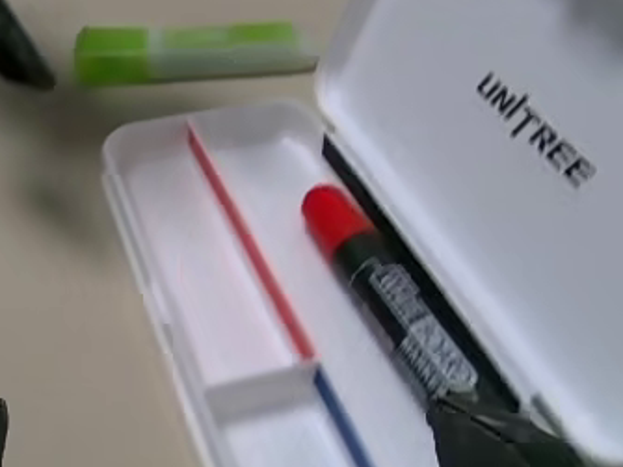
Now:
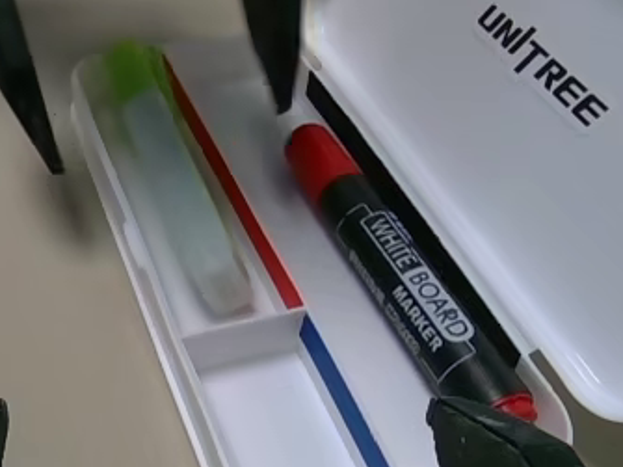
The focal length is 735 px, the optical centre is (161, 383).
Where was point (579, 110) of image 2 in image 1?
[570, 172]
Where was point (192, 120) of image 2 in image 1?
[215, 183]
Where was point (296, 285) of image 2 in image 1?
[310, 336]
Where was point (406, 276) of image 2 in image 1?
[414, 326]
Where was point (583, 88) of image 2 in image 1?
[573, 151]
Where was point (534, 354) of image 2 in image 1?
[536, 397]
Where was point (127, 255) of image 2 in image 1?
[153, 313]
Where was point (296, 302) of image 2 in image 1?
[310, 352]
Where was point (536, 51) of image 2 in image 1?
[529, 116]
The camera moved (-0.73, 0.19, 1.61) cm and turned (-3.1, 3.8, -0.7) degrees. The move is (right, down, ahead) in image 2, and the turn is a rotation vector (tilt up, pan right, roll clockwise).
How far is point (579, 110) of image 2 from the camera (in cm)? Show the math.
Same point in image 1: (570, 172)
Lens distortion: small
With the camera's turn undone = (570, 172) rotated by (3.1, -3.8, 0.7) degrees = (517, 141)
Shift in x = 517 - 579 = -62 px
Pixels from centre = 517 - 161 = 356 px
Depth = (focal length * move right - pixels from centre * move ahead) / shift = (735 * (-0.73) - 356 * 1.61) / (-62) = (-536.55 - 573.16) / (-62) = -1109.71 / (-62) = 17.9 cm
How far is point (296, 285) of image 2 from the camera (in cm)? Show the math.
Same point in image 1: (310, 336)
Lens distortion: small
With the camera's turn undone = (310, 336) rotated by (3.1, -3.8, 0.7) degrees = (261, 298)
Shift in x = 261 - 296 = -35 px
Pixels from centre = 261 - 161 = 100 px
Depth = (focal length * move right - pixels from centre * move ahead) / shift = (735 * (-0.73) - 100 * 1.61) / (-35) = (-536.55 - 161) / (-35) = -697.55 / (-35) = 19.9 cm
